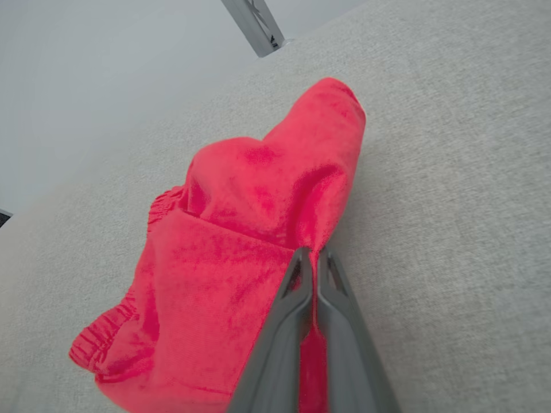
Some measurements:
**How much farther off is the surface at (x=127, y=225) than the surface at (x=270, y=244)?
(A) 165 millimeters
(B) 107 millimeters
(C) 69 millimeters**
A

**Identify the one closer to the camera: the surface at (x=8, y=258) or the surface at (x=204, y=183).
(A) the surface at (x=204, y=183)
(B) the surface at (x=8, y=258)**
A

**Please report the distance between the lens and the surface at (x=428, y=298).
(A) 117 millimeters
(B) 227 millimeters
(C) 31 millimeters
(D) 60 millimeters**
A

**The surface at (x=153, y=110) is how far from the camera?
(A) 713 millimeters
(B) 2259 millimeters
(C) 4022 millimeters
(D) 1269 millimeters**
A

